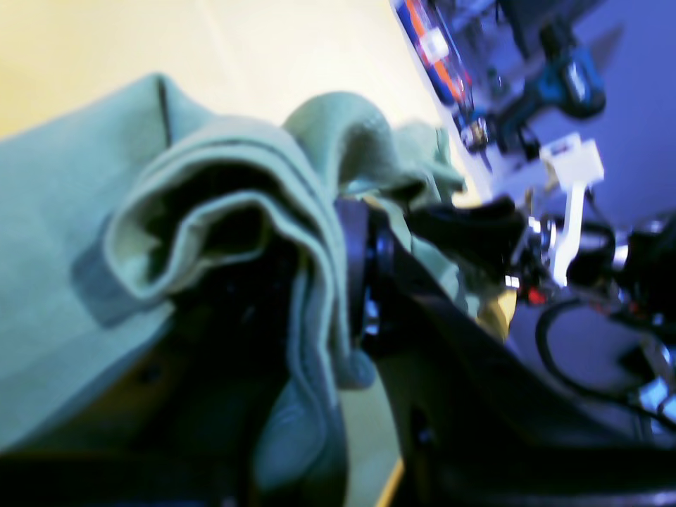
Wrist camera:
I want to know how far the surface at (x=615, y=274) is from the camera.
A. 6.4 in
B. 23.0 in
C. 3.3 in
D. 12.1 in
D.

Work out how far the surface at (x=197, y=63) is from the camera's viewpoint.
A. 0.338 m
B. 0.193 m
B.

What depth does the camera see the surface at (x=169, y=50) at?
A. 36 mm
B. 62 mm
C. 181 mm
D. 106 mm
C.

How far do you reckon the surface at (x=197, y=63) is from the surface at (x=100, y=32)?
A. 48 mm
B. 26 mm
A.

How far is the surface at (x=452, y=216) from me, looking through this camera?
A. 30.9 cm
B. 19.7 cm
A.

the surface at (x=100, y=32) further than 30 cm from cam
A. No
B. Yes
A.

